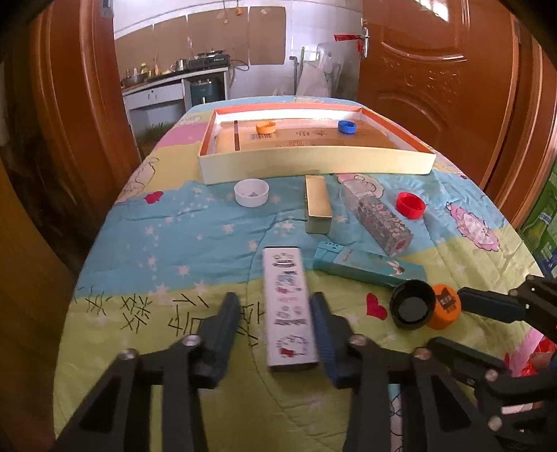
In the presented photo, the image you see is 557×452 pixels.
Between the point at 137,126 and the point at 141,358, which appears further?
the point at 137,126

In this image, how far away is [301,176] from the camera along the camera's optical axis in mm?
228

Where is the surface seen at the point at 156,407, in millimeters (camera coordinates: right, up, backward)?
(-64, -93, -71)

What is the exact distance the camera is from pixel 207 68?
1239mm

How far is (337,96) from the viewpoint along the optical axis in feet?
4.93

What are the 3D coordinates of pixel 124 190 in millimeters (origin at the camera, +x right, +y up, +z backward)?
(-183, 45, -214)

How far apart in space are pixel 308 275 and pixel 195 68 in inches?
67.56

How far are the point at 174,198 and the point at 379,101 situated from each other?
101.9 centimetres

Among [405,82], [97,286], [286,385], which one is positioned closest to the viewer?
[286,385]

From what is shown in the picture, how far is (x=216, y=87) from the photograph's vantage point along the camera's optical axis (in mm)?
1447

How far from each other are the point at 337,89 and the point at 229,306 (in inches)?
73.00

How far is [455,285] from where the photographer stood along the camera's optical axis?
0.13 metres

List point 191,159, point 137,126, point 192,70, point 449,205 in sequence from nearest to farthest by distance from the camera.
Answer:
point 449,205 → point 191,159 → point 192,70 → point 137,126

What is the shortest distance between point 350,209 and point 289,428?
0.17 m

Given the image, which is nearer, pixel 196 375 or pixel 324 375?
pixel 196 375

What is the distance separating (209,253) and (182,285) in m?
0.03

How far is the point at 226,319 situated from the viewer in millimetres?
89

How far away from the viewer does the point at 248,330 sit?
111 mm

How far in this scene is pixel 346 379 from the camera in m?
0.06

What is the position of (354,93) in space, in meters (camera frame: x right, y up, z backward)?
(0.564, 1.005, -1.367)

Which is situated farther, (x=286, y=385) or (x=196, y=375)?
(x=286, y=385)

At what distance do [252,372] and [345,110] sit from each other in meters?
0.46

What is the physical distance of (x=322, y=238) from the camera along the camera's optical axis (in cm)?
16.5
